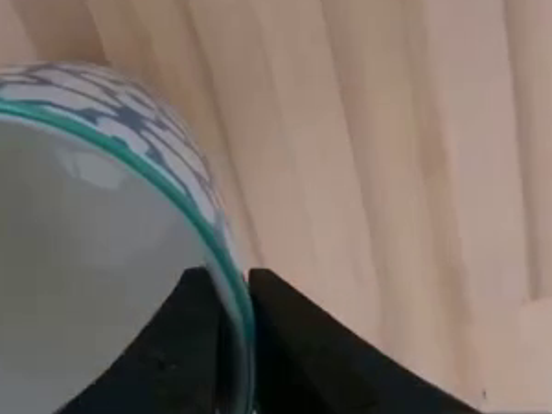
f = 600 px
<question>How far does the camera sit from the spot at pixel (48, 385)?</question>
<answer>Close to 13.1cm.</answer>
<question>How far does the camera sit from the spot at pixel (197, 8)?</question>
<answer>Close to 17.4cm.</answer>
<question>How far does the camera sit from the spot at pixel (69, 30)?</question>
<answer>Close to 16.9cm.</answer>
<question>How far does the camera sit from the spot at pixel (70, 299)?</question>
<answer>Close to 14.3cm.</answer>
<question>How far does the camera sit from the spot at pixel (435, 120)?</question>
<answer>Close to 19.9cm.</answer>
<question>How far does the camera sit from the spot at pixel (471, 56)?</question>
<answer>Close to 19.4cm.</answer>
